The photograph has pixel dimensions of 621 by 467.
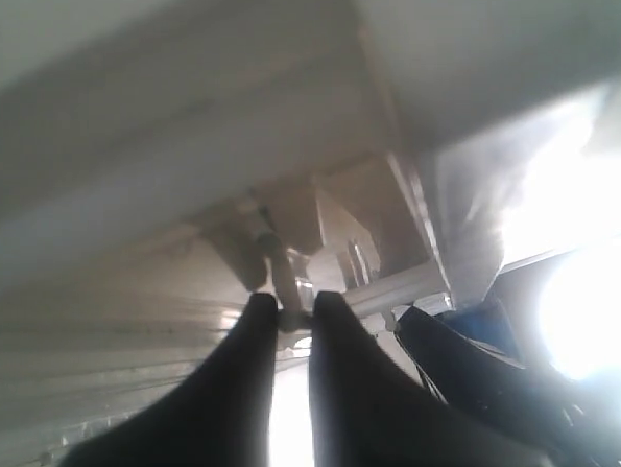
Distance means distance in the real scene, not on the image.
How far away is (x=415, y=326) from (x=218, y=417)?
0.887 ft

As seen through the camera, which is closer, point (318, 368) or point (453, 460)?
point (453, 460)

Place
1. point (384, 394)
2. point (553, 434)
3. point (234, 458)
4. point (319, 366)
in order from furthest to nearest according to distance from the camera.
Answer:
point (553, 434), point (319, 366), point (384, 394), point (234, 458)

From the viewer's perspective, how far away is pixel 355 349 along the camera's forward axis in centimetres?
9.1

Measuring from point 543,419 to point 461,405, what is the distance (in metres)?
0.045

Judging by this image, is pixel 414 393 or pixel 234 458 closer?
pixel 234 458

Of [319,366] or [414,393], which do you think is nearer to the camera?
[414,393]

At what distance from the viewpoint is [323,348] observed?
0.103 meters

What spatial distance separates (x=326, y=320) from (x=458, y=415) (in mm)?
38

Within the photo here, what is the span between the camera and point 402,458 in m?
0.056

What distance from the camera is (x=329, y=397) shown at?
97mm

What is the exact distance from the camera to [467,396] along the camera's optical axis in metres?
0.310

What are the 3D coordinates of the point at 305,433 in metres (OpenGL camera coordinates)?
(-0.006, -0.234, -0.618)

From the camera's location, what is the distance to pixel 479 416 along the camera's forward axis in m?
0.308

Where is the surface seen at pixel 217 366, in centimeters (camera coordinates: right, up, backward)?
(-1.5, -2.1, -8.4)

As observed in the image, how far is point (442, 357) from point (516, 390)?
0.045 m

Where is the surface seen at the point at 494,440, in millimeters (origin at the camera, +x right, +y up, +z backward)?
(22, -25, -64)

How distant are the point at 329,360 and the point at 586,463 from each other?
272 mm

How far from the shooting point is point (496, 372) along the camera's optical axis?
0.314 metres

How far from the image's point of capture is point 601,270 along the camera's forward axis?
269.8cm

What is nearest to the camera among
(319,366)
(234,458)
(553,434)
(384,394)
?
(234,458)

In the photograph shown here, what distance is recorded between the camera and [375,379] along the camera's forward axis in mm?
81

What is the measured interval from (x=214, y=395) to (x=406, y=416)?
26 millimetres
